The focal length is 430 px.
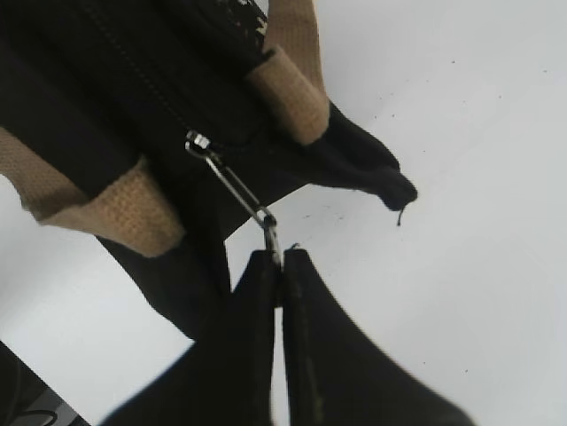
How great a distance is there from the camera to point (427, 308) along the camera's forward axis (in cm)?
34.8

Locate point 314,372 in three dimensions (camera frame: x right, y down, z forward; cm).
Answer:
(0.4, 2.7, 6.7)

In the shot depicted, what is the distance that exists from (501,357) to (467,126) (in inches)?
7.63

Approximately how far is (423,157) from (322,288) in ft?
0.832

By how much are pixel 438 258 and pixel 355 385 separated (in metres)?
0.300

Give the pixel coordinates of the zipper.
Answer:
(235, 188)

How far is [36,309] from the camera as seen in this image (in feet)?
1.024

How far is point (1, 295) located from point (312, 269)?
11.54 inches

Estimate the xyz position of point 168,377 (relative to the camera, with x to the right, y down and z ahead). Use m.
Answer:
(-0.018, 0.027, 0.066)

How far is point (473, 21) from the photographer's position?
1.027 ft

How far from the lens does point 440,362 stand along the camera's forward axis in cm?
35.7

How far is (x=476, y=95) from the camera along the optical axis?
32.3cm

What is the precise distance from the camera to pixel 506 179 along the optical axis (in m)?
0.337

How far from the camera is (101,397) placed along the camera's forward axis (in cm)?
32.9

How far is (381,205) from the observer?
0.329 metres
